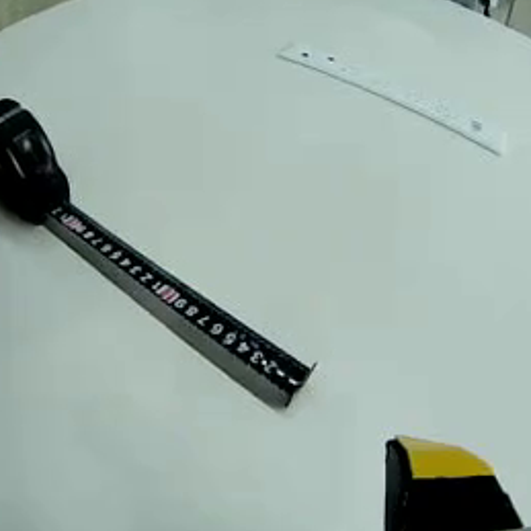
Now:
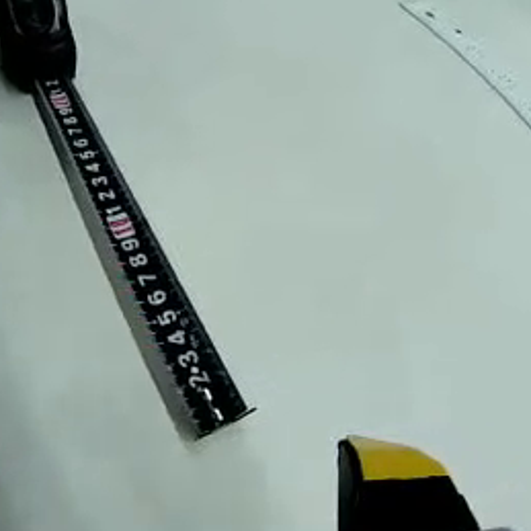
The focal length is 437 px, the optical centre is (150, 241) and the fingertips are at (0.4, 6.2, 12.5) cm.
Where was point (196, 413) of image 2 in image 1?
[280, 386]
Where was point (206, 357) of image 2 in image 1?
[267, 351]
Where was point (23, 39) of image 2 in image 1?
[26, 182]
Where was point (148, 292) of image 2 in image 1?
[209, 327]
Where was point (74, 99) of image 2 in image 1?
[83, 218]
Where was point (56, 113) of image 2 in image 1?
[75, 232]
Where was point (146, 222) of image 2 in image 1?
[184, 285]
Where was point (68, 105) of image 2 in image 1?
[80, 224]
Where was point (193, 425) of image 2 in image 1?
[282, 395]
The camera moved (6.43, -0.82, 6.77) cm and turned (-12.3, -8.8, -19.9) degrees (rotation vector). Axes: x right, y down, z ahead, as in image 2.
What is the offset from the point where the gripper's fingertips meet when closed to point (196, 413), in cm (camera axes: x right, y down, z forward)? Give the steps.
Match in image 1: (280, 386)
Lens distortion: large, but it has little effect on this depth
With the camera's turn undone = (280, 386) rotated by (12.3, 8.8, 19.9) degrees = (304, 340)
Shift in x = 304 - 196 = 108 px
Pixels from centre = 304 - 150 = 154 px
Depth = (focal length * move right - pixels from centre * move ahead) / shift = (437 * 6.43 - 154 * 6.77) / 108 = (2809.91 - 1042.58) / 108 = 1767.33 / 108 = 16.4 cm
Right of the camera: about 1.8 cm
Down from the camera: about 6.9 cm
Offset = (right, down, depth) - fingertips = (1.8, 6.9, 16.4) - (0.4, 6.2, 12.5) = (1.4, 0.7, 3.9) cm
Between the fingers? no
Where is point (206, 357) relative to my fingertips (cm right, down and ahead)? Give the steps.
Match in image 1: (267, 351)
Lens distortion: small
With the camera's turn undone = (267, 351) rotated by (12.3, 8.8, 19.9) degrees = (305, 304)
Shift in x = 305 - 206 = 99 px
Pixels from centre = 305 - 150 = 155 px
Depth = (focal length * move right - pixels from centre * move ahead) / shift = (437 * 6.43 - 155 * 6.77) / 99 = (2809.91 - 1049.35) / 99 = 1760.56 / 99 = 17.8 cm
Right of the camera: about 2.4 cm
Down from the camera: about 4.9 cm
Offset = (right, down, depth) - fingertips = (2.4, 4.9, 17.8) - (0.4, 6.2, 12.5) = (2.0, -1.3, 5.3) cm
Between the fingers? no
